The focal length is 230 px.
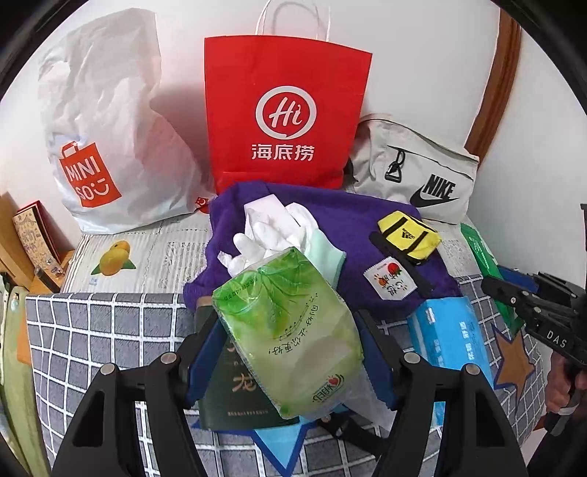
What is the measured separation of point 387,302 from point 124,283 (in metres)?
0.34

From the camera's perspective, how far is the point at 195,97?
0.30 meters

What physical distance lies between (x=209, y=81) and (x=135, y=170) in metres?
0.15

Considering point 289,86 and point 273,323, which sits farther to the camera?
point 289,86

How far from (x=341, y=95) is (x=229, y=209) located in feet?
0.76

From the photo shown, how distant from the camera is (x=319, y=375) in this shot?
0.298ft

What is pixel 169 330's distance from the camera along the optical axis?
0.690 feet

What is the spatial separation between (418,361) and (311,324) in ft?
0.17

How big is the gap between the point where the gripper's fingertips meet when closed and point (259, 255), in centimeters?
13.3

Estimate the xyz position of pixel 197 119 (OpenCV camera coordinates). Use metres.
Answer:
(-0.169, -0.249, 0.333)

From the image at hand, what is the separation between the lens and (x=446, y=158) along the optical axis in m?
0.35

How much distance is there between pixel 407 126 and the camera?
0.32m

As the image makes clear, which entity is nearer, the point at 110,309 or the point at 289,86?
the point at 110,309

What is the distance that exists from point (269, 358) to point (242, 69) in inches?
12.23

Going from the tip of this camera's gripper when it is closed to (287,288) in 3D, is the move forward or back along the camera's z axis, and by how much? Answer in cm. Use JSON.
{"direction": "back", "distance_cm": 2.1}

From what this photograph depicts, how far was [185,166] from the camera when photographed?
0.29 meters

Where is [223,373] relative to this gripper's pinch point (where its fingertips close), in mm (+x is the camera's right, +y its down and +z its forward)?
(-52, 58, 23)

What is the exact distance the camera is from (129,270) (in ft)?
0.85

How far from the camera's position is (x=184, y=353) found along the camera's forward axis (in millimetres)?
78

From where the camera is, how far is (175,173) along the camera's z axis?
0.909 ft

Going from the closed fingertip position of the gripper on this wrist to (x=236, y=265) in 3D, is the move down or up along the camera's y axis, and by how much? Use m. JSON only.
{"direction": "up", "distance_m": 0.023}

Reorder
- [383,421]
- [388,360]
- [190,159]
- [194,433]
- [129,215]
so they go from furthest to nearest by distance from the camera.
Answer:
[190,159] > [129,215] > [383,421] > [194,433] > [388,360]

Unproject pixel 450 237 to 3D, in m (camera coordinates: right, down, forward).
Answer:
(0.346, -0.037, 0.394)

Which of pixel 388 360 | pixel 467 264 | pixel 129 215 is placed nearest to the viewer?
pixel 388 360

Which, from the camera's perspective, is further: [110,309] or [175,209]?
[175,209]

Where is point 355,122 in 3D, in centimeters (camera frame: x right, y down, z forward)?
(10.1, -20.2, 29.1)

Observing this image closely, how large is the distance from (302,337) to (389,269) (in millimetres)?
243
